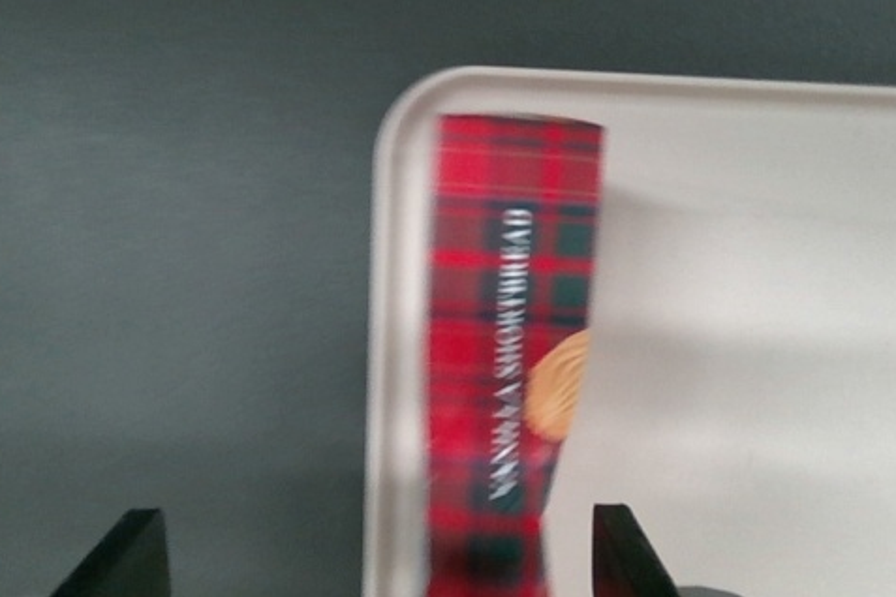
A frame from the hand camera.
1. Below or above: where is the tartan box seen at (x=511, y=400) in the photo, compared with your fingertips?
above
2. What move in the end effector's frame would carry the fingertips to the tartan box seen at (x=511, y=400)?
right 31 mm, then up 23 mm, then forward 8 mm
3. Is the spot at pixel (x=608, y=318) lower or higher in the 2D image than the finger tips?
higher
